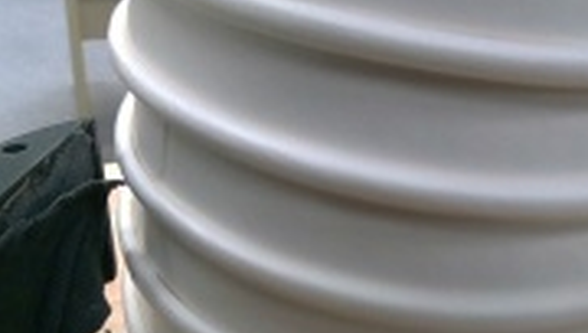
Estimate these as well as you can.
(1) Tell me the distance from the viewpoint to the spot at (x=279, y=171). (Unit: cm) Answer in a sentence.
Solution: I'd estimate 7 cm.
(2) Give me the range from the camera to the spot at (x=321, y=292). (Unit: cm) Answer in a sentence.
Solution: It's 7 cm away.
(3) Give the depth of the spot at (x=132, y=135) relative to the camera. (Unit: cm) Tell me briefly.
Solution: About 8 cm from the camera.
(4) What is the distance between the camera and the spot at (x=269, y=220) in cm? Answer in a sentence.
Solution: It's about 6 cm away.
